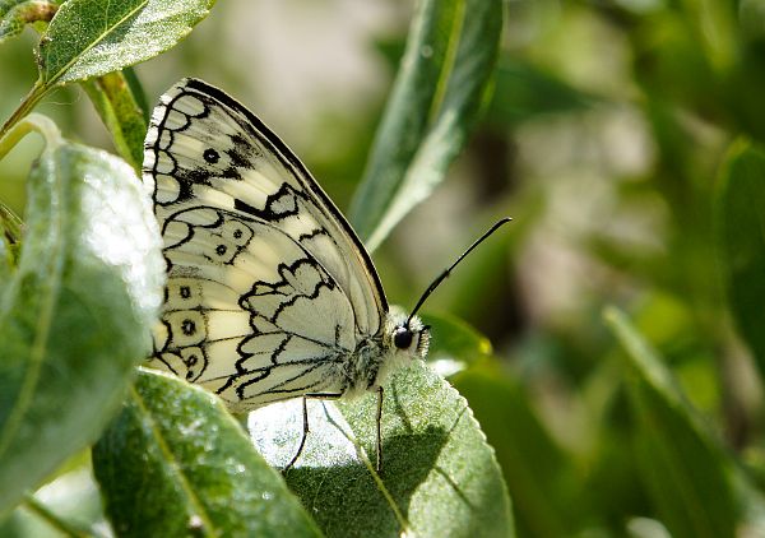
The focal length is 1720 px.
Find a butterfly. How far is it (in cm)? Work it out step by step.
Pixel: (262, 267)
Edge pixels: (162, 98), (380, 462)
Span in the image = √((380 − 162)² + (462 − 98)²) = 424 px
Actual span ≈ 3.5 cm
Depth = focal length × actual span / span in the image = 1720 × 3.5 / 424 = 14.2 cm
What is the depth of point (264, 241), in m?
0.143
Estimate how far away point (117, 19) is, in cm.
12.4
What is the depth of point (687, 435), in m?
0.159
